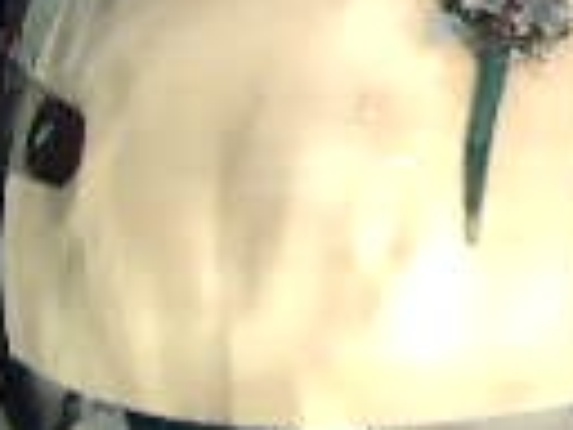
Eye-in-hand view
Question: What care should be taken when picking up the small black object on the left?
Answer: It should be gripped gently from opposite sides, without pushing it over the nearby edge of the surface.

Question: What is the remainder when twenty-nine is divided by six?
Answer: The remainder is five.

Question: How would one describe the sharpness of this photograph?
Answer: Blurry and low in resolution

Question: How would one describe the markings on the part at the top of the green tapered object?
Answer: Mottled light and dark speckles

Question: Can you tell how far point 378,324 is from the camera in inches?
Answer: about 16.5 inches

Question: Is it the case that point 266,127 lies farther from the camera than point 449,374? Answer yes or no.
Answer: yes

